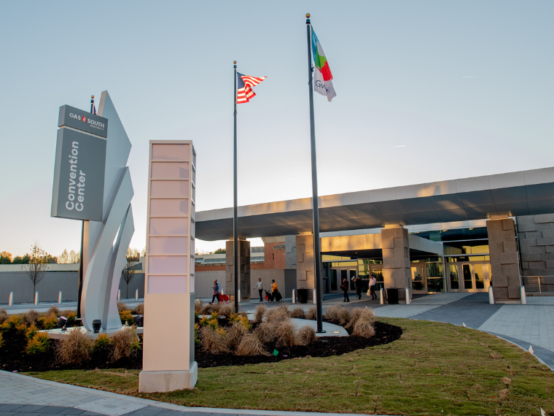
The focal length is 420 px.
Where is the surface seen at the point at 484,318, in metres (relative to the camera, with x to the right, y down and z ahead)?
(7.37, 3.93, 14.86)

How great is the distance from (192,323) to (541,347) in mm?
7760

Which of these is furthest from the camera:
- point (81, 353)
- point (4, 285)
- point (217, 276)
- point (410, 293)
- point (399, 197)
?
point (217, 276)

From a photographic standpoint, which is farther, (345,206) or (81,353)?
(345,206)

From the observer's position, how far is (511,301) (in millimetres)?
21428

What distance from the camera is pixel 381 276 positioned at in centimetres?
3812

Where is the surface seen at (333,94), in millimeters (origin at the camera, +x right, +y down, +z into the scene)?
(1786, -3585, 13244)

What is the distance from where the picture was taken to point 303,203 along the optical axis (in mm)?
21292

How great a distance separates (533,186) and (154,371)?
51.5ft

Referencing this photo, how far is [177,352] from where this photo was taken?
6.35 metres

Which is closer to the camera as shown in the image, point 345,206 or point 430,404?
point 430,404

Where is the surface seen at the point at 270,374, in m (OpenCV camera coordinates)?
(-0.11, 2.83, 7.12)

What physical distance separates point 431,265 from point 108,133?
99.5 feet

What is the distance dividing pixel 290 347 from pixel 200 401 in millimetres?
4186

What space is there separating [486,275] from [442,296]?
22.3 feet

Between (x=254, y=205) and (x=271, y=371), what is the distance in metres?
15.9

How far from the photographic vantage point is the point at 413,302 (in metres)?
23.5

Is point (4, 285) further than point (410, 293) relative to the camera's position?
Yes

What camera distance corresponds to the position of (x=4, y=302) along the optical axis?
30144 millimetres

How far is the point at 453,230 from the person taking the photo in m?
34.4

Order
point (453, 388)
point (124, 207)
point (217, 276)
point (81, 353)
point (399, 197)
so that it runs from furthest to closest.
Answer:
point (217, 276)
point (399, 197)
point (124, 207)
point (81, 353)
point (453, 388)

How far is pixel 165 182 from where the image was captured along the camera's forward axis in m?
6.81

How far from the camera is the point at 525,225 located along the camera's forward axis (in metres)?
31.2
